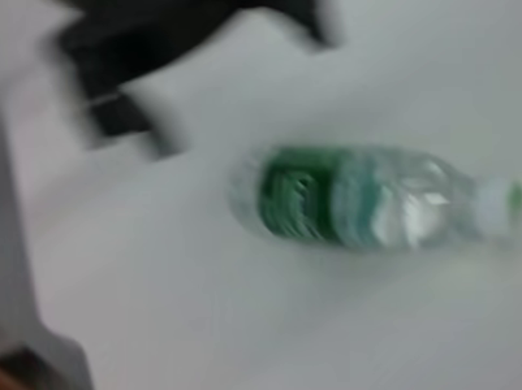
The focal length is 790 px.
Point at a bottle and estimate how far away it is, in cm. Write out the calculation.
Pixel: (367, 200)
Edge pixels: (377, 146), (377, 251)
Apparent span = 251 - 146 = 105 px
Real span ≈ 5.9 cm
Distance from the camera = focal length · real span / apparent span = 790 · 5.9 / 105 = 44.4 cm
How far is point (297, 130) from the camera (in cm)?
58.8
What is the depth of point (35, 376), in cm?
167.6
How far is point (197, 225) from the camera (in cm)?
55.0
